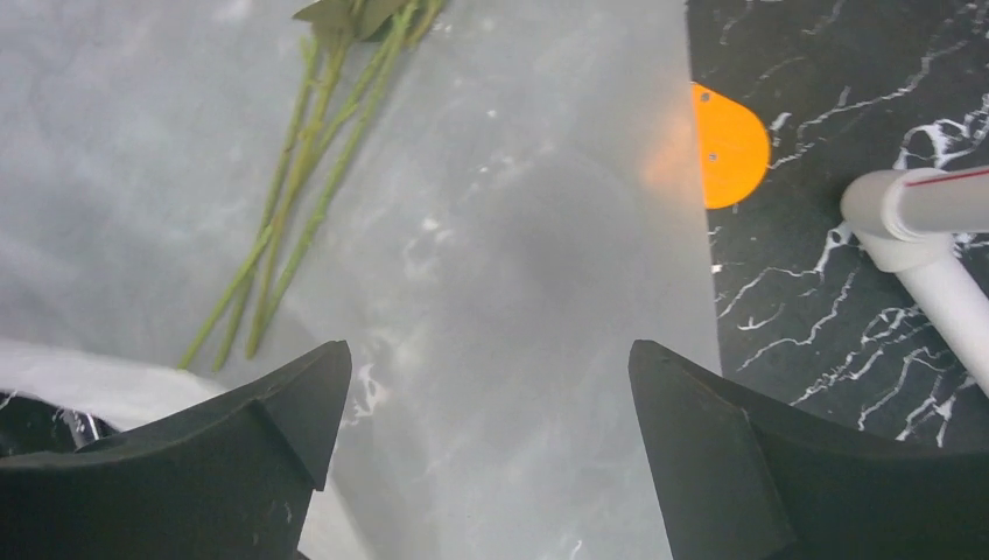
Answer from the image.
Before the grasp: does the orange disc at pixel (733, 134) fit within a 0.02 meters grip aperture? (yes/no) No.
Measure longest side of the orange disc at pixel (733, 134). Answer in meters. 0.053
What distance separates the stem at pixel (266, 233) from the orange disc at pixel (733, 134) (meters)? 0.278
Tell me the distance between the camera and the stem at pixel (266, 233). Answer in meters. 0.319
